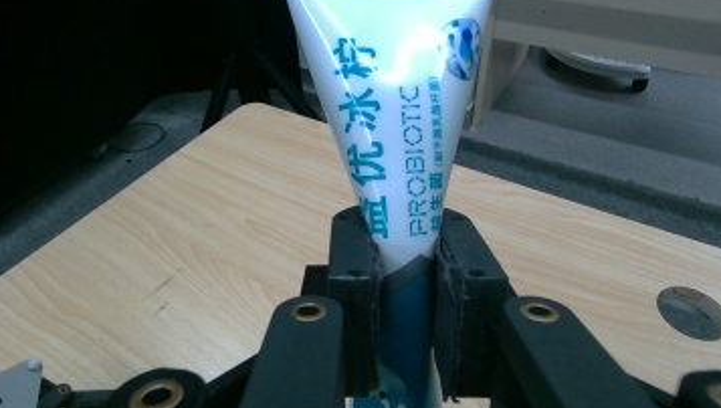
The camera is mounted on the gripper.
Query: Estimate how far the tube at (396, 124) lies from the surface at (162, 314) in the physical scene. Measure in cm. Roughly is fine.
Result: approx. 36 centimeters
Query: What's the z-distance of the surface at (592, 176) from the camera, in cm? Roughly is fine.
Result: approx. 135 centimeters
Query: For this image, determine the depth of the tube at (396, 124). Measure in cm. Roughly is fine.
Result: approx. 8 centimeters
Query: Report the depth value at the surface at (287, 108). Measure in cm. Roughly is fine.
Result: approx. 155 centimeters
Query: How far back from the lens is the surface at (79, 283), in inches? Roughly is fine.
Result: approx. 16 inches
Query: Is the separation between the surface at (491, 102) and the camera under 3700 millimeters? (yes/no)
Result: yes
